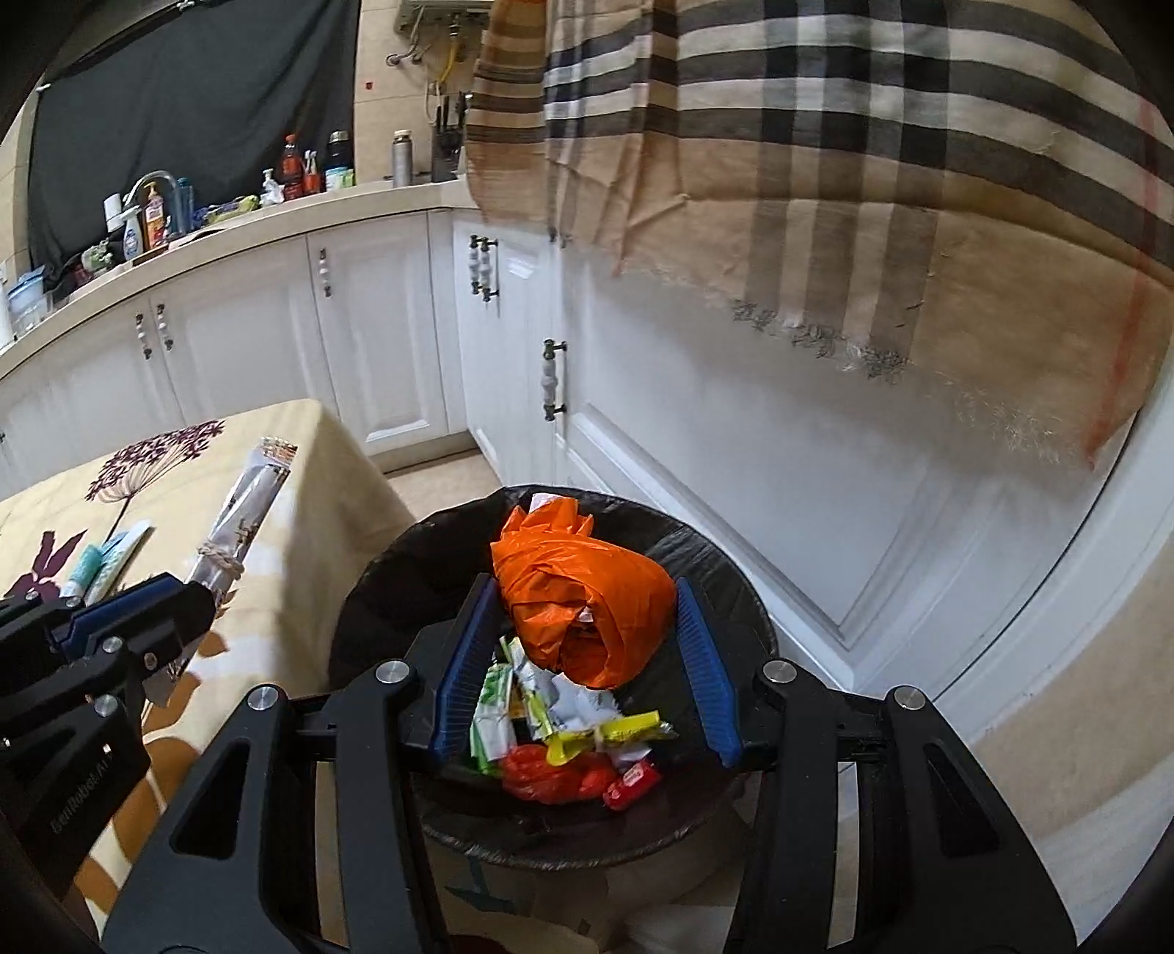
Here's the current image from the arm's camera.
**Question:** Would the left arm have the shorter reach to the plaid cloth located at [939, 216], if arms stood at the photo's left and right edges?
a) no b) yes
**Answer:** a

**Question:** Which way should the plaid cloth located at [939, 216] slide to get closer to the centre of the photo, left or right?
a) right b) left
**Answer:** b

